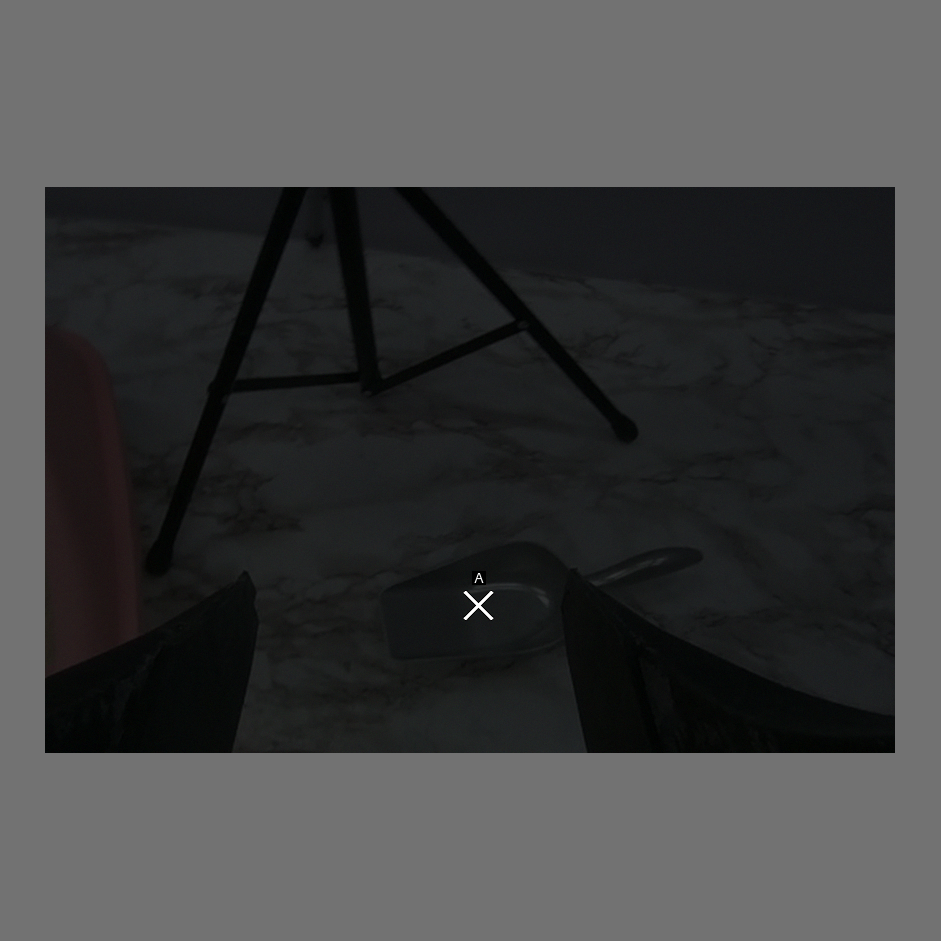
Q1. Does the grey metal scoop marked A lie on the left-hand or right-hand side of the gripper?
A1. right

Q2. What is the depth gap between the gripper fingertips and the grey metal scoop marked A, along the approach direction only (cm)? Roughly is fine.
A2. 17

